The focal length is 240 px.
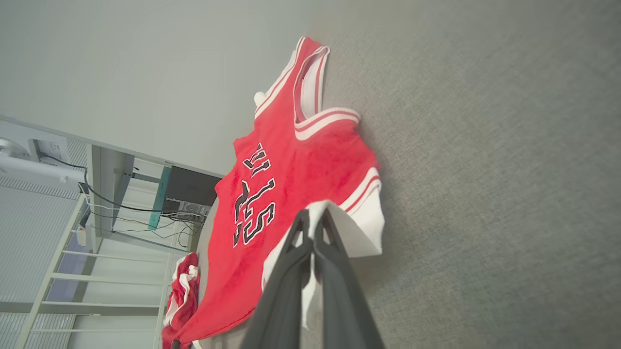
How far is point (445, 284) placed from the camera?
4.92 inches

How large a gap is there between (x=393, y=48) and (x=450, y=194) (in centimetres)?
12.7

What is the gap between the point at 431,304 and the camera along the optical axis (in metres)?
0.130

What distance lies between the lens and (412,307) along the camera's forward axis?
137 millimetres

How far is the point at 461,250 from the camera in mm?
121

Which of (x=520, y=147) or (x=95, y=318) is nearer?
(x=520, y=147)

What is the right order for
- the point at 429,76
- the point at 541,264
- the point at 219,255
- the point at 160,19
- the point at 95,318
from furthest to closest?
the point at 95,318 → the point at 160,19 → the point at 219,255 → the point at 429,76 → the point at 541,264

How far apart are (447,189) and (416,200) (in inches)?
0.73

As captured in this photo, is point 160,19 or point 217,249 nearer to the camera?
point 217,249

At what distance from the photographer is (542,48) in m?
0.107

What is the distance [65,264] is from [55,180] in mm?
1262

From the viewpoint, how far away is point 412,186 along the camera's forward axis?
147 mm

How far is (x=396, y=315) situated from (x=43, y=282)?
2452 millimetres

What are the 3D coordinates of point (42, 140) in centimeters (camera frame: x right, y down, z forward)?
(-99.5, -20.3, 84.4)

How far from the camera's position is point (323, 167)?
201 mm

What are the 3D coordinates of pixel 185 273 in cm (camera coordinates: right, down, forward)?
(-28.3, 18.0, 53.9)

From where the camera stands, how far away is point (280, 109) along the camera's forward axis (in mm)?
331

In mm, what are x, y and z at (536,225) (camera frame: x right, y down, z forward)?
(98, 13, 100)

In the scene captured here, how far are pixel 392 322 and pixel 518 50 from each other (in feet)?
0.538

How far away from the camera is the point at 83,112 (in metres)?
0.689

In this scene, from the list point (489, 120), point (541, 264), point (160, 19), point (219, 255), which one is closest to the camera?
point (541, 264)

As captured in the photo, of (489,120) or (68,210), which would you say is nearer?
(489,120)

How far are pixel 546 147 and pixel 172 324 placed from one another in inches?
23.95
